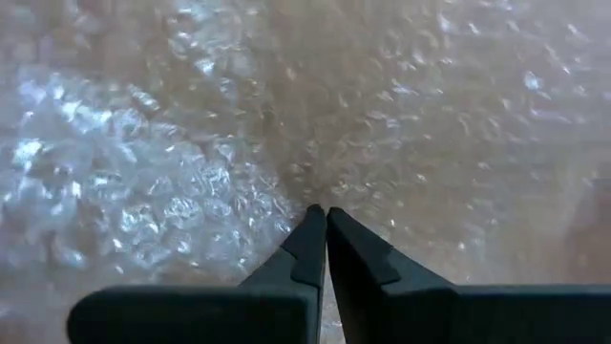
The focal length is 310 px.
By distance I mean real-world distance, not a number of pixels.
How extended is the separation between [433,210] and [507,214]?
3.1 centimetres

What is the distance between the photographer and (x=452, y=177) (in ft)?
0.34

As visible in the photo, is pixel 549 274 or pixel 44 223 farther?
pixel 549 274

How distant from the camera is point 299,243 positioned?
0.08 metres

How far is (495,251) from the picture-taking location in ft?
0.39

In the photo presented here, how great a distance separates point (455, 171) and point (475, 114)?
19 millimetres

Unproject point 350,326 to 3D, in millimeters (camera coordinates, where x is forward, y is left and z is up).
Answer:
(77, -11, -38)

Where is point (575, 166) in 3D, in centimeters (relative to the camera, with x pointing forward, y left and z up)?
(11.0, -9.7, 0.2)

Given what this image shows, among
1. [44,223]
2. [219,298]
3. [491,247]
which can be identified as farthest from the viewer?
[491,247]

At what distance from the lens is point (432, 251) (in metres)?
0.11

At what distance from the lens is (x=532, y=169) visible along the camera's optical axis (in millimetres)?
107

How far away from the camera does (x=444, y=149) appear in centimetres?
9.9

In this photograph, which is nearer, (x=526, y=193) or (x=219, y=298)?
(x=219, y=298)

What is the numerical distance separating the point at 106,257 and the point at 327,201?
0.227 feet

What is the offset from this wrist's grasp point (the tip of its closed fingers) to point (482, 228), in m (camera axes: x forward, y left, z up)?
(0.005, -0.055, -0.002)

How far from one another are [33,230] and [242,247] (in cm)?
5.8

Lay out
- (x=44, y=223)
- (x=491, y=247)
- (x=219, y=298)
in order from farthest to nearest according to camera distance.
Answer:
(x=491, y=247) > (x=44, y=223) > (x=219, y=298)

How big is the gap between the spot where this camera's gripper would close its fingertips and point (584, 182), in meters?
0.10

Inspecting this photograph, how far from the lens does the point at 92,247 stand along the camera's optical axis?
90mm

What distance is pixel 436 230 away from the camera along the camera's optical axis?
110 mm

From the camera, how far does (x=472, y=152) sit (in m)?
0.10

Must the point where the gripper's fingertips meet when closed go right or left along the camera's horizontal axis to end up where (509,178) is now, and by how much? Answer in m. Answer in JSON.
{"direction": "right", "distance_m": 0.061}

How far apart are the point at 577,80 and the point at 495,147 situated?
3.2 cm

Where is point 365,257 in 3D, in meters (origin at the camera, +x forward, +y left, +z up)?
(0.069, -0.013, -0.019)

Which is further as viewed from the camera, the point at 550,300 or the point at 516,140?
the point at 516,140

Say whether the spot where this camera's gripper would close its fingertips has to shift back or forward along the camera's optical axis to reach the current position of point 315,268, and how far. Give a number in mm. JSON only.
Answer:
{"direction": "back", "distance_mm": 45}

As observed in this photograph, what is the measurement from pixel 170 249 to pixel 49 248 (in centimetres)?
3.4
